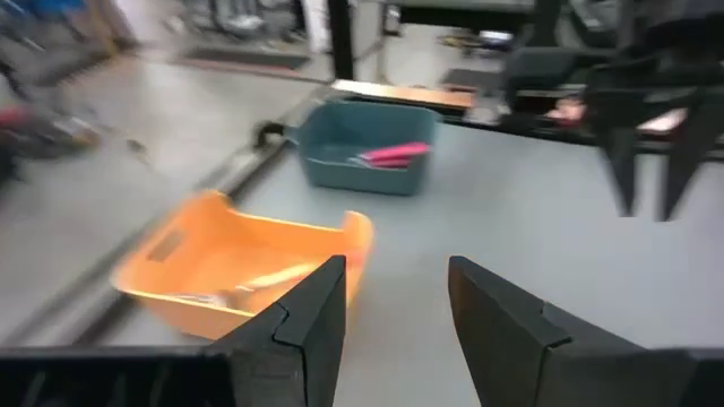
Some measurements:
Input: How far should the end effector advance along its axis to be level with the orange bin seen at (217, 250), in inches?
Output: 11.3 inches or so.
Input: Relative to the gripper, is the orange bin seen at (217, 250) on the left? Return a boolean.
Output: true
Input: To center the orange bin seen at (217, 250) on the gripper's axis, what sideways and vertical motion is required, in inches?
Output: Go 7.2 inches left and 5.4 inches down.
